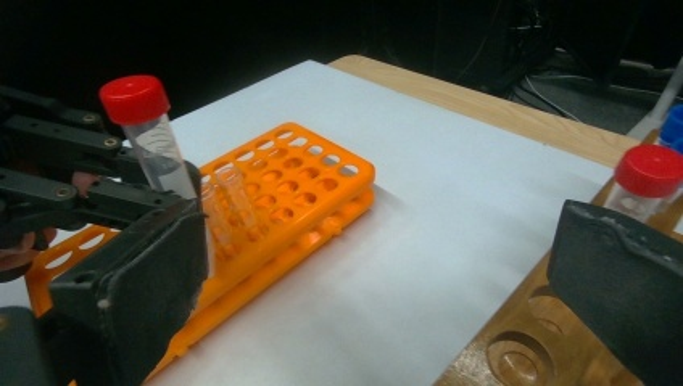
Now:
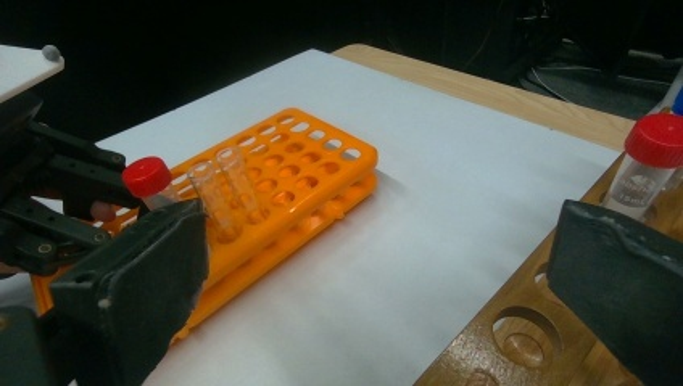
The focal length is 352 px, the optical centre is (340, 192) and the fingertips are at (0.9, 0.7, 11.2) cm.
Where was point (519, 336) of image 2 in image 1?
[514, 355]
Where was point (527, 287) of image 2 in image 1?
[522, 311]
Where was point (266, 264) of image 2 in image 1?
[265, 280]
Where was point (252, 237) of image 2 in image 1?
[251, 253]
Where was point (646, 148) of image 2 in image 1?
[635, 178]
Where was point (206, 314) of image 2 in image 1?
[205, 331]
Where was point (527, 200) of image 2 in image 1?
[522, 216]
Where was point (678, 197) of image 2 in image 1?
[668, 220]
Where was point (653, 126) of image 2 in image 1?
[640, 157]
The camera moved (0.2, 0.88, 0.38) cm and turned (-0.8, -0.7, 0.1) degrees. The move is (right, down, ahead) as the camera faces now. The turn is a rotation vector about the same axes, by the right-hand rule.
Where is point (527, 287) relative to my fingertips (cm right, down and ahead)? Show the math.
Match in image 1: (522, 311)
Lens distortion: small
Corrected for the turn = (522, 311) rotated by (0.8, 0.7, -0.1) degrees = (527, 306)
Disparity in y = 306 - 287 = 19 px
Pixels from centre = 306 - 192 = 114 px
Depth = (focal length * move down - pixels from centre * move ahead) / disparity = (352 * 0.88 - 114 * 0.38) / 19 = (309.76 - 43.32) / 19 = 266.44 / 19 = 14.0 cm
Right of the camera = (x - centre x) * depth / focal length = (527 - 340) * 14.0 / 352 = 7.4 cm
Down from the camera = (y - centre y) * depth / focal length = (287 - 192) * 14.0 / 352 = 3.8 cm
Offset = (right, down, depth) - fingertips = (7.4, 3.8, 14.0) - (0.9, 0.7, 11.2) = (6.5, 3.1, 2.8) cm
Is that point where the fingertips would close? no
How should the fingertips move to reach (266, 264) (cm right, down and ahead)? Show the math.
Match in image 1: (265, 280)
Lens distortion: small
Corrected for the turn = (265, 280) rotated by (0.8, 0.7, -0.1) degrees = (270, 275)
Disparity in y = 275 - 264 = 11 px
Pixels from centre = 275 - 192 = 83 px
Depth = (focal length * move down - pixels from centre * move ahead) / disparity = (352 * 0.88 - 83 * 0.38) / 11 = (309.76 - 31.54) / 11 = 278.22 / 11 = 25.3 cm
Right of the camera = (x - centre x) * depth / focal length = (266 - 340) * 25.3 / 352 = -5.3 cm
Down from the camera = (y - centre y) * depth / focal length = (264 - 192) * 25.3 / 352 = 5.2 cm
Offset = (right, down, depth) - fingertips = (-5.3, 5.2, 25.3) - (0.9, 0.7, 11.2) = (-6.2, 4.5, 14.1) cm
Is that point where the fingertips would close? no
